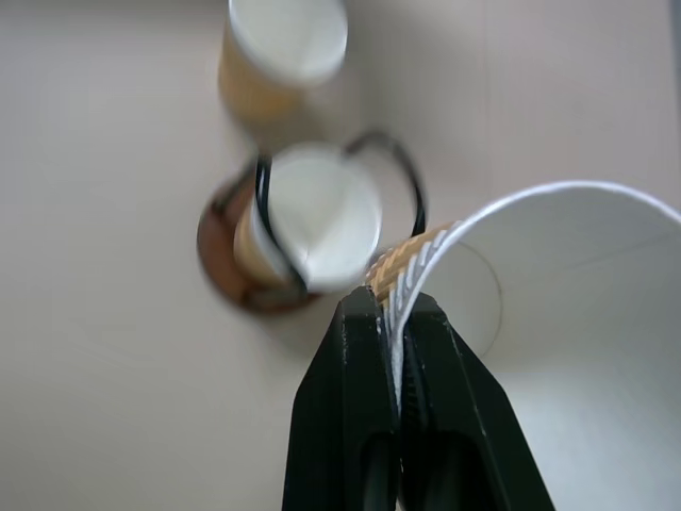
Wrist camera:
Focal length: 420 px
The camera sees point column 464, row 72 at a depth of 40.5 centimeters.
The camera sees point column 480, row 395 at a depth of 6.2 centimeters.
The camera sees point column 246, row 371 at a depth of 28.2 centimeters.
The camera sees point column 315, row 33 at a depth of 26.1 centimeters.
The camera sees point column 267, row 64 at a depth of 23.9 centimeters.
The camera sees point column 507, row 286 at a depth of 14.1 centimeters.
